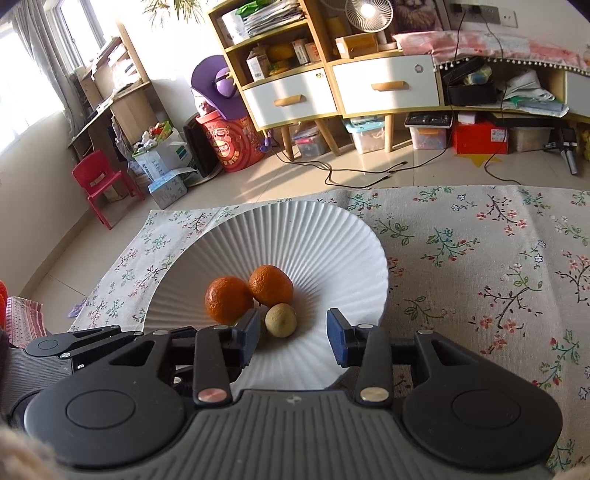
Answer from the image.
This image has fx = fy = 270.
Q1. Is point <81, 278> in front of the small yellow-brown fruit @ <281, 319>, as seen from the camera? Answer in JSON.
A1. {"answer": false}

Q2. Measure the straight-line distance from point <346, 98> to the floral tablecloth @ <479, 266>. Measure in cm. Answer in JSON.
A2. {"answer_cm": 90.3}

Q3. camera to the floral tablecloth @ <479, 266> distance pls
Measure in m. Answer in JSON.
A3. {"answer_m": 0.189}

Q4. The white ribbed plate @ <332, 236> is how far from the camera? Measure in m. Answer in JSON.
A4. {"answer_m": 0.235}

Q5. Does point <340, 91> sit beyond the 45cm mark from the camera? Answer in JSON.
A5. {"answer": true}

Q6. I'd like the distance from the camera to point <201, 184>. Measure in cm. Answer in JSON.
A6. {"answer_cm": 141.1}

